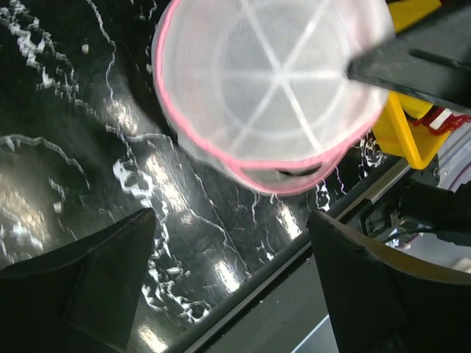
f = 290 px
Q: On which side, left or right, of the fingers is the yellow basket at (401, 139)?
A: right
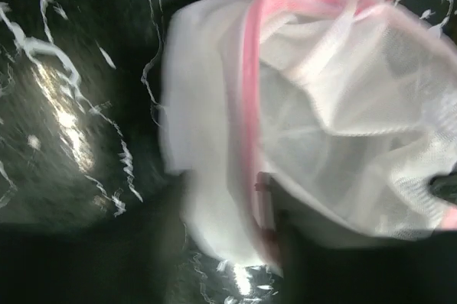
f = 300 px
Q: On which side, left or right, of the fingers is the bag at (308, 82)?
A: right
